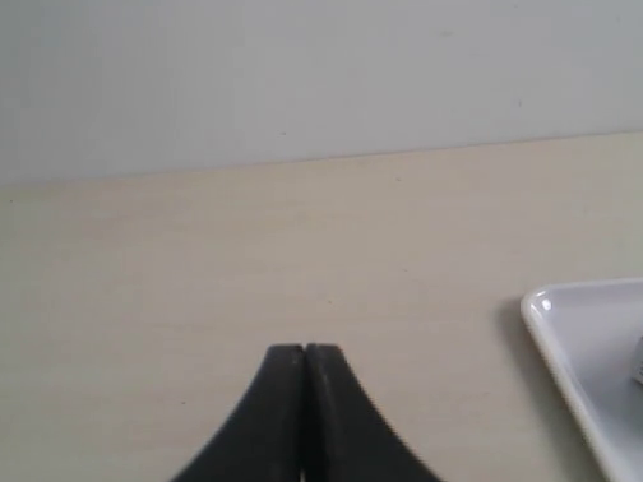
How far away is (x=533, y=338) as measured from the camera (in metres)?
0.417

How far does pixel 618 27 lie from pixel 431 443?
1.594 feet

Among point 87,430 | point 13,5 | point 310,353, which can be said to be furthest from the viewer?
point 13,5

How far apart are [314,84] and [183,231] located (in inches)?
8.13

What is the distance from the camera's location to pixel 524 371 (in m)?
0.391

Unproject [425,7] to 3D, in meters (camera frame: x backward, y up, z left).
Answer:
(-0.608, 0.227, -0.101)

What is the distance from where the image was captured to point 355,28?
0.616 metres

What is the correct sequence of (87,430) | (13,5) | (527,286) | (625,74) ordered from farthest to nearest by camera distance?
(625,74)
(13,5)
(527,286)
(87,430)

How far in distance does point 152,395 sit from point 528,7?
49.7 cm

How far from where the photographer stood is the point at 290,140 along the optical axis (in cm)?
68.2

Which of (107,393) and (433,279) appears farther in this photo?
(433,279)

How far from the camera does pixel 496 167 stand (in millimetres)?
644

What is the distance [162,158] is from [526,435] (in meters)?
0.483

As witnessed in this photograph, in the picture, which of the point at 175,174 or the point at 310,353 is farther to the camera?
the point at 175,174

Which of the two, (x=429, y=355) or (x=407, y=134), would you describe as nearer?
(x=429, y=355)

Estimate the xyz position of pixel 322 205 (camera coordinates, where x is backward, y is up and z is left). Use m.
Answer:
(-0.601, 0.034, -0.001)

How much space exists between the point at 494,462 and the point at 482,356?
0.270 feet

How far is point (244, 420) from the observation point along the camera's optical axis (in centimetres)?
8.8

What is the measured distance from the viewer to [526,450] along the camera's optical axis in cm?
34.1

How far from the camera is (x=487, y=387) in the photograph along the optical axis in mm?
383

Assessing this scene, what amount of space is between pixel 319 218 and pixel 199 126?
186 mm

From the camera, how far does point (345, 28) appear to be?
616 mm

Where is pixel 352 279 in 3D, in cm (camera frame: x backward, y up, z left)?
(-49.1, -3.0, -2.4)
